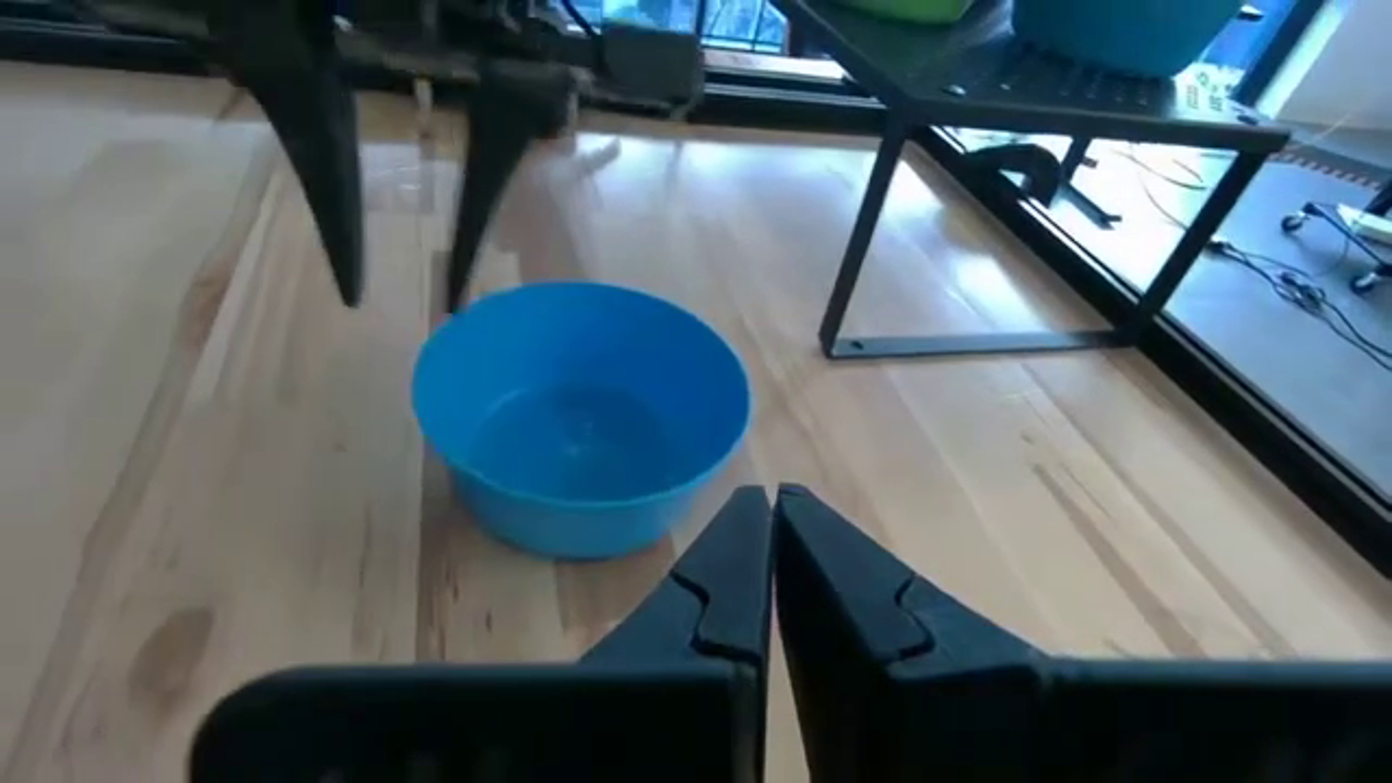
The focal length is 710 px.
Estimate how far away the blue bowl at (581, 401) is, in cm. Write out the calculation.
Real span ≈ 11.3 cm
Opposite edges: (479, 523), (657, 298)
Span in pixels = √((657 − 479)² + (523 − 298)²) = 287 px
Depth = focal length × real span ÷ span in pixels = 710 × 11.3 ÷ 287 = 28.0 cm
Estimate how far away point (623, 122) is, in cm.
55.7
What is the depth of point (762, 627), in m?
0.064
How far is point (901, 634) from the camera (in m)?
0.061
